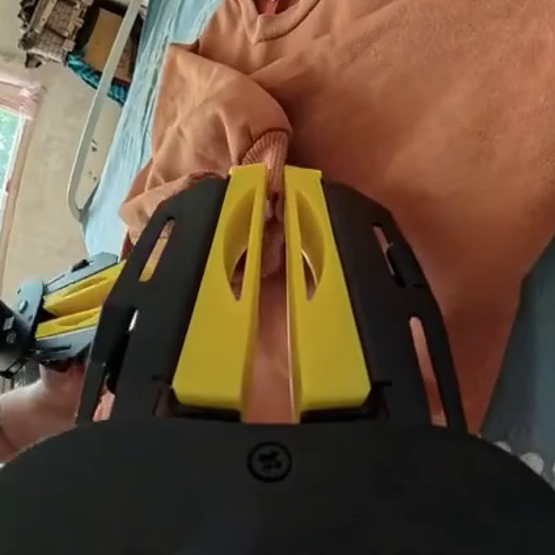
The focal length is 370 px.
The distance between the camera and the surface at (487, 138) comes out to 128 millimetres.
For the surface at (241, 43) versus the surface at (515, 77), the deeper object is the surface at (241, 43).
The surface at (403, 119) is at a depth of 171 millimetres.
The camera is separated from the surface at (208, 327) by 75 millimetres.
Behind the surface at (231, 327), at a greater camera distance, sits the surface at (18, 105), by 2270 millimetres.
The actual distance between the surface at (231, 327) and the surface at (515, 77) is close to 143 millimetres.
